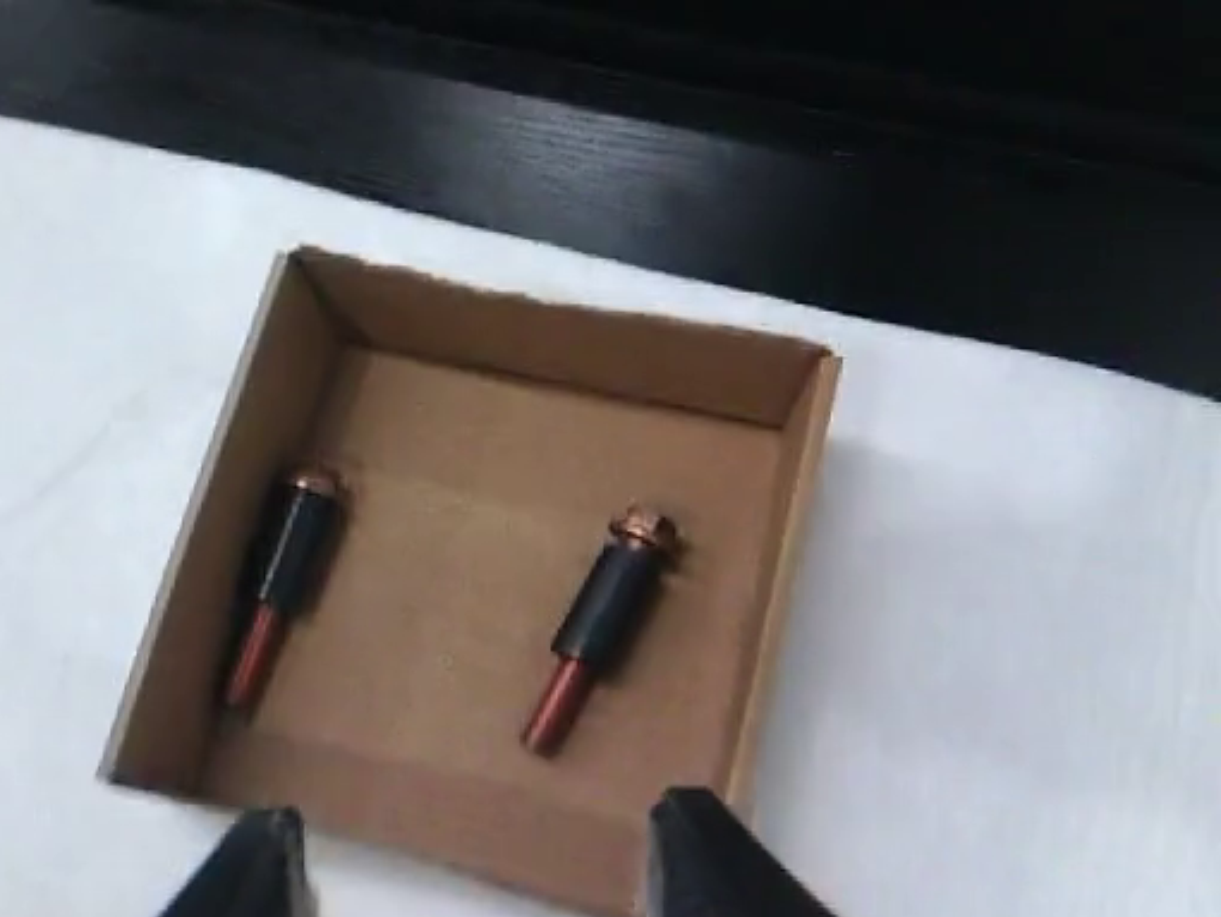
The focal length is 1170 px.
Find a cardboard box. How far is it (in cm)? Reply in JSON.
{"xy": [489, 424], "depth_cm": 35.9}
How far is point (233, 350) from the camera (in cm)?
37.5
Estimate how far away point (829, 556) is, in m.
0.340
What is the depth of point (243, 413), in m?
0.321
